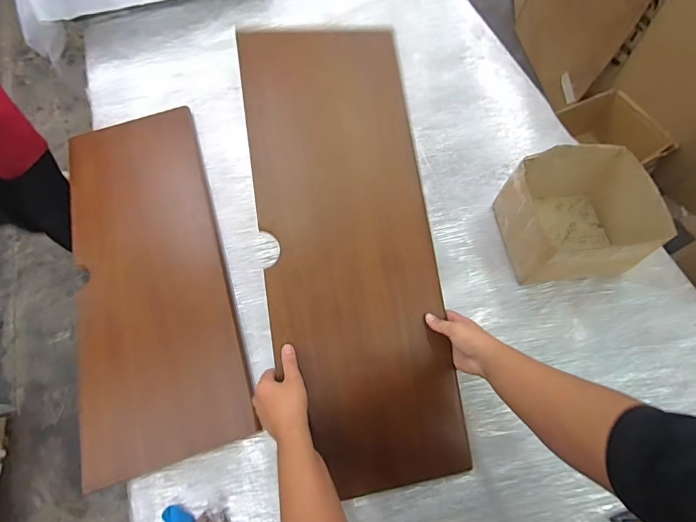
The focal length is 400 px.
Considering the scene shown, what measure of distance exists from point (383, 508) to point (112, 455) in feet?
1.69

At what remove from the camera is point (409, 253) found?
2.466 feet

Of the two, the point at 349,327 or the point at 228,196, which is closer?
the point at 349,327

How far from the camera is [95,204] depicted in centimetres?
100.0

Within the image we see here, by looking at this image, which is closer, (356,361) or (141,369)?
(356,361)

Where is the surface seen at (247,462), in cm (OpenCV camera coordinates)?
(-18.9, 38.2, 75.9)

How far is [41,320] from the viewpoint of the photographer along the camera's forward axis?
1830mm

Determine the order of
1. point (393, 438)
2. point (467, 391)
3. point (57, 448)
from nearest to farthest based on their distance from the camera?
point (393, 438)
point (467, 391)
point (57, 448)

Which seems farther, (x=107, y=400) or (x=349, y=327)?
(x=107, y=400)

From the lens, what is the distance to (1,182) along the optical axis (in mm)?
1159

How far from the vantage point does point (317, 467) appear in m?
0.57

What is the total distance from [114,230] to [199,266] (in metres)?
0.26

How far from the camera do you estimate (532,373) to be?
53.7 centimetres

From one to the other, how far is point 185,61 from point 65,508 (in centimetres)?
166.2

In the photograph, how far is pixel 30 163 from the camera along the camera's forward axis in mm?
1212

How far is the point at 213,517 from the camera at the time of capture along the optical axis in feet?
2.29

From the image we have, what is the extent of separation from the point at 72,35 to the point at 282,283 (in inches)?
51.72

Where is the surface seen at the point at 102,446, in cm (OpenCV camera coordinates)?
(-46.6, 35.3, 76.3)

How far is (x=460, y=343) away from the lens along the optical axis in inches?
26.09

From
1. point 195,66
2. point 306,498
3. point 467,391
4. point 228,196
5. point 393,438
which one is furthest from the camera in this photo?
point 195,66

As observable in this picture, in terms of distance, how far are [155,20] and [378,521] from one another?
1.58 meters

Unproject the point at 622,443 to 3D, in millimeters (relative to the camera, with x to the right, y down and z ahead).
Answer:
(269, 178, 393)

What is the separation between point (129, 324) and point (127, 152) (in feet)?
1.50
